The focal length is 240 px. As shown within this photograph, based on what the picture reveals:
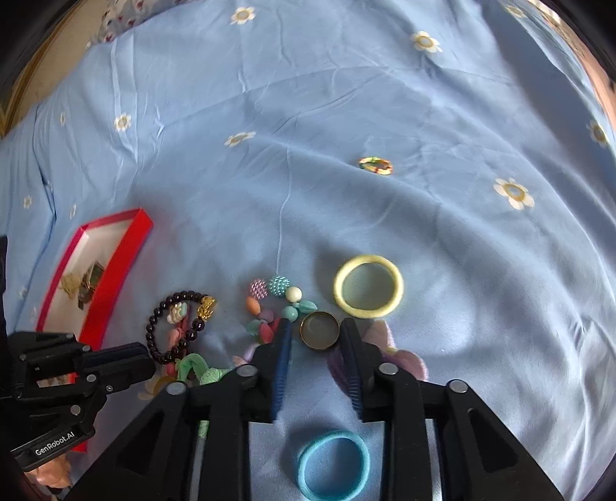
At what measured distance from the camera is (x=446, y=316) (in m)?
0.112

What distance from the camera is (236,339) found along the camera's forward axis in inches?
5.29

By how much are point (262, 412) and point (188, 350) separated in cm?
9.6

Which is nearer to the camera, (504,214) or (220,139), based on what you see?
(504,214)

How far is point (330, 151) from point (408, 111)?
13.2 cm

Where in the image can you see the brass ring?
(319,330)

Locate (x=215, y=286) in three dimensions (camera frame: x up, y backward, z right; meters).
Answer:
(-0.016, -0.160, -0.070)

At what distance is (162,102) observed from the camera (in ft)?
1.032

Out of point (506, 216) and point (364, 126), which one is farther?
point (364, 126)

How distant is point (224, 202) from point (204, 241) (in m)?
0.043

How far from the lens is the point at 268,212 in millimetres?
182

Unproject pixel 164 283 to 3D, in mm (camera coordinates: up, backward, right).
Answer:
(-16, -175, -127)

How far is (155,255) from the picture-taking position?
0.199 m

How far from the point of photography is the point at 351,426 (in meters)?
0.092

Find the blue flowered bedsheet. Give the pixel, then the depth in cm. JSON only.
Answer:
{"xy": [423, 127], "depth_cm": 22.6}

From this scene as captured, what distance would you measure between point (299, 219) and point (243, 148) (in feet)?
0.523

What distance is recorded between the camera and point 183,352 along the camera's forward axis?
0.428ft

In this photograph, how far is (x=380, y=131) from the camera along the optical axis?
0.757 feet

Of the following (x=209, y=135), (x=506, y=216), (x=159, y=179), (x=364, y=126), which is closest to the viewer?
(x=506, y=216)
